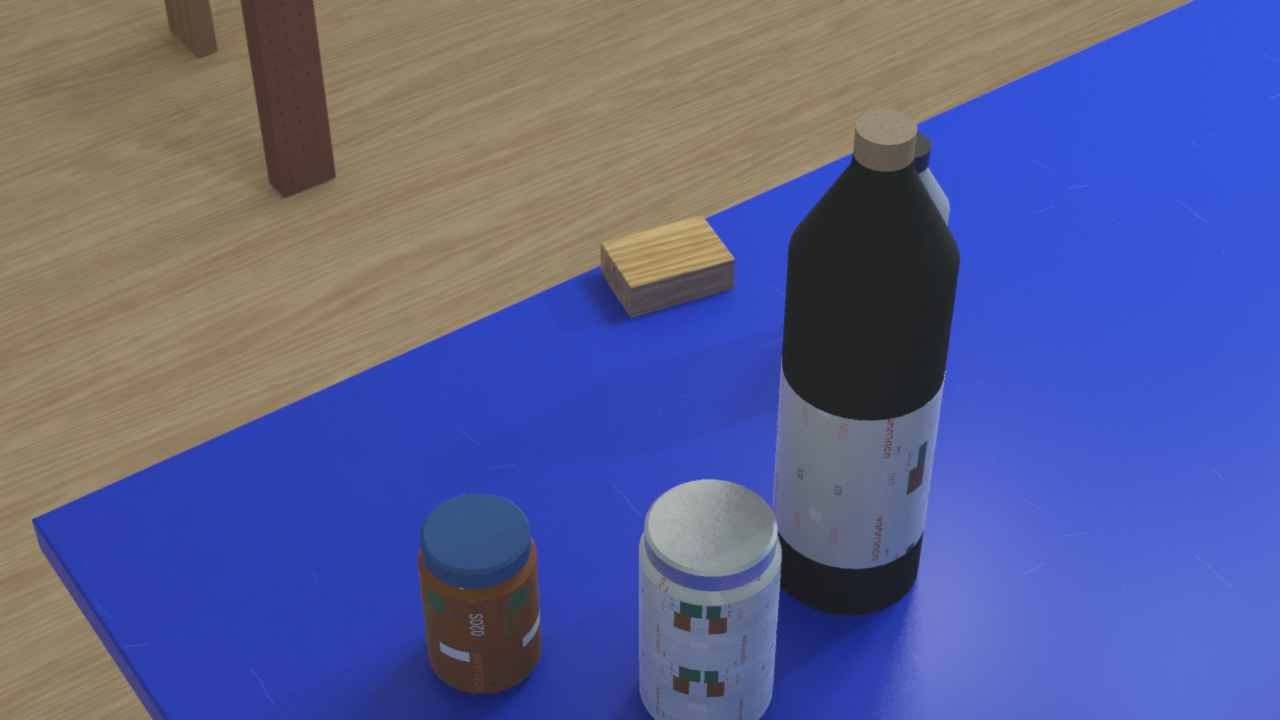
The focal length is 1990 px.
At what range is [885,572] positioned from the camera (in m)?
1.13

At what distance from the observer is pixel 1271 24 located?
1.61 meters

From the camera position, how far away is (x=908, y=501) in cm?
109.6

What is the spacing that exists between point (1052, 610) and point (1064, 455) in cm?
13.0

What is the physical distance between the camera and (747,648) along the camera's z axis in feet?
3.38

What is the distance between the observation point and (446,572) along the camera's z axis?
1.04 m

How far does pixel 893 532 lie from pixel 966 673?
0.09 metres

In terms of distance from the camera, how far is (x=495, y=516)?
106.3 cm

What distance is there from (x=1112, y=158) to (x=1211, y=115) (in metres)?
0.10

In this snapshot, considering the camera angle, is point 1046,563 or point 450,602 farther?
point 1046,563

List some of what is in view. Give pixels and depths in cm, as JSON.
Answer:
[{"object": "jar", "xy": [708, 603], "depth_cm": 100.0}]

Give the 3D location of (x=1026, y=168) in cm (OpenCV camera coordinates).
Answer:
(28.5, -14.1, 146.5)

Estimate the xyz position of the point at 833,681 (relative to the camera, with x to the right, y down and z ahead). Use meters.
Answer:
(0.108, 0.179, 1.109)

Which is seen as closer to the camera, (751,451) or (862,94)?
(751,451)

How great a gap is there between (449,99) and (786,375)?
1.70 meters

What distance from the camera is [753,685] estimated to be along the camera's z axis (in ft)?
3.47

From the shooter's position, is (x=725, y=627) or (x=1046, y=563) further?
(x=1046, y=563)

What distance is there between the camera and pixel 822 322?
100.9cm
